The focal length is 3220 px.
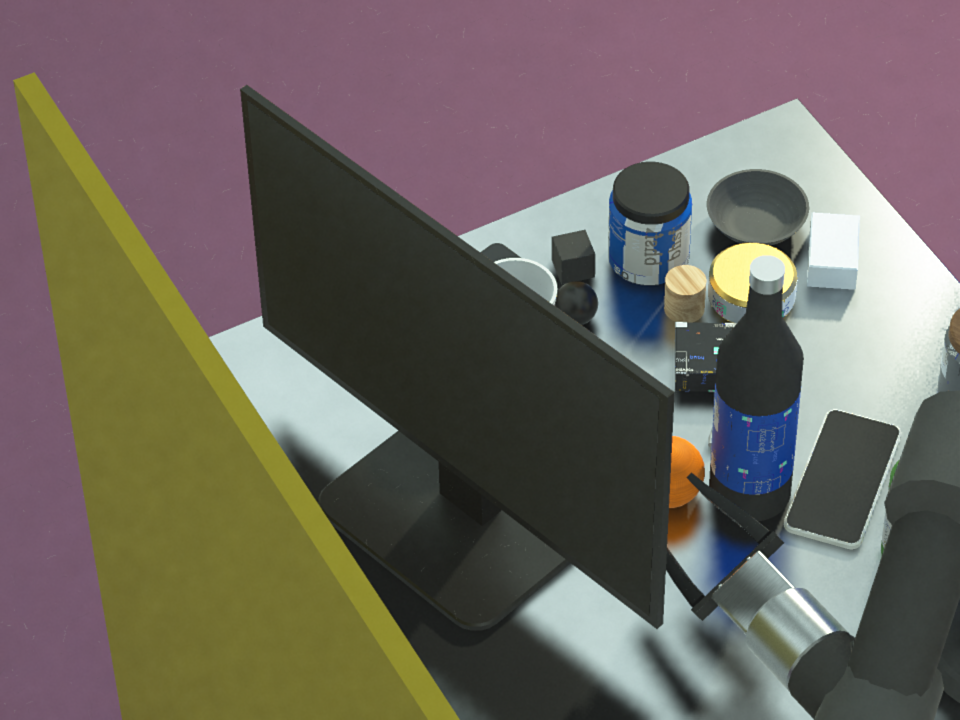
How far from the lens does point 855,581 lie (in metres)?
2.898

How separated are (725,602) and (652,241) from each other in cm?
46.0

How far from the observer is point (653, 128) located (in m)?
4.278

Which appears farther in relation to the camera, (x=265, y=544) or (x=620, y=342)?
(x=620, y=342)

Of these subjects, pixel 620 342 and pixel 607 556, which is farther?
pixel 620 342

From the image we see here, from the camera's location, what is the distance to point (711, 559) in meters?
2.917

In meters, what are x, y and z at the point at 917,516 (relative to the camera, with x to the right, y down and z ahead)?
(0.360, 0.129, 2.646)

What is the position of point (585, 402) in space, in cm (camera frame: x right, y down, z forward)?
(8.7, 3.5, 264.3)

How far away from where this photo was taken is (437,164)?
4.239 metres

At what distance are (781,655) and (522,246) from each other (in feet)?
2.077

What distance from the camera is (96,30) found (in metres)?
4.417

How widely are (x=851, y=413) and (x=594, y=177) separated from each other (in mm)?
1252

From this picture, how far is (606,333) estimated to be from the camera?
309.8 cm

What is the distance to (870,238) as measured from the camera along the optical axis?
317.5cm

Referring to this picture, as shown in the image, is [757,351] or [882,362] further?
[882,362]

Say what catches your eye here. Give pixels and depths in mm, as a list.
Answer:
- cube (573, 256): 3117 mm
- bowl (757, 206): 3200 mm

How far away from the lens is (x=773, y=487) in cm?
291.3

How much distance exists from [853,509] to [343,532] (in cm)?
46.6
